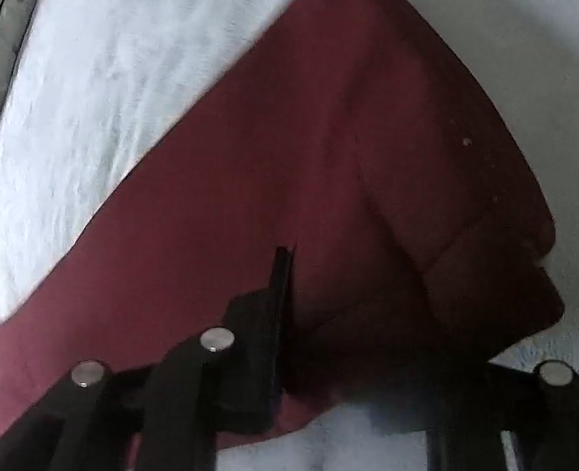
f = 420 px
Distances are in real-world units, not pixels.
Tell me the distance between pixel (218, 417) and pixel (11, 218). 63.0 centimetres
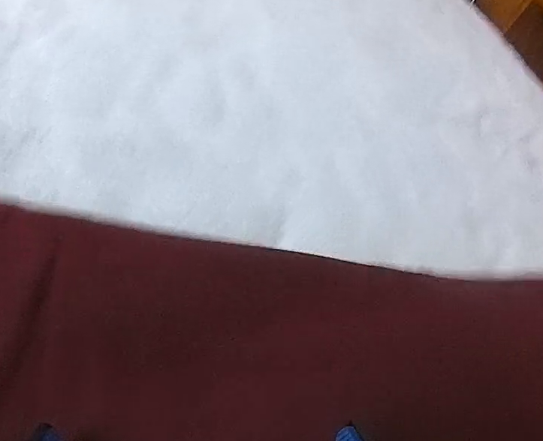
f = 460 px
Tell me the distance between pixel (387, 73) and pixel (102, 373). 36.0 centimetres
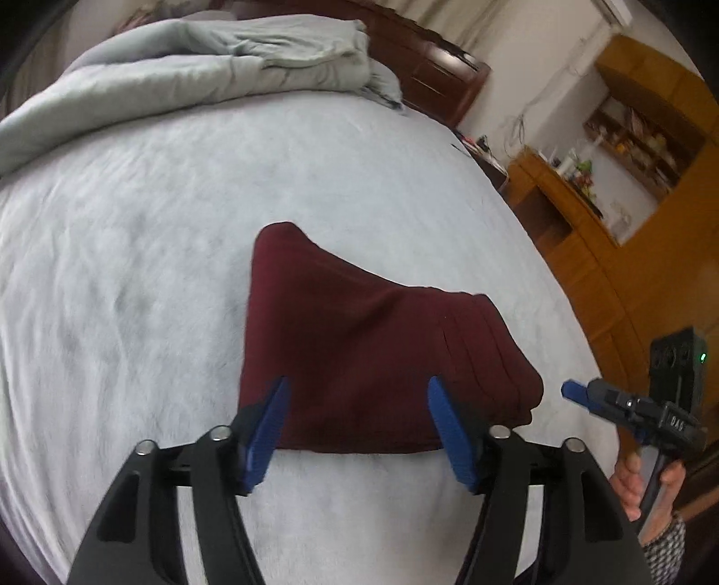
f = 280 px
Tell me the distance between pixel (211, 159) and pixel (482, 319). 46.0 centimetres
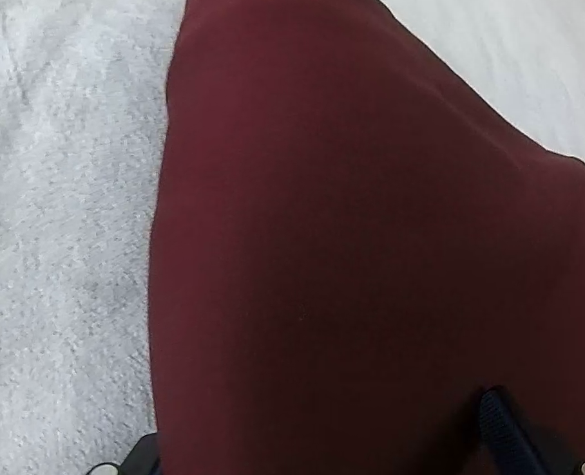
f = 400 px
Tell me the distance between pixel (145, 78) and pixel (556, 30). 36.6 centimetres
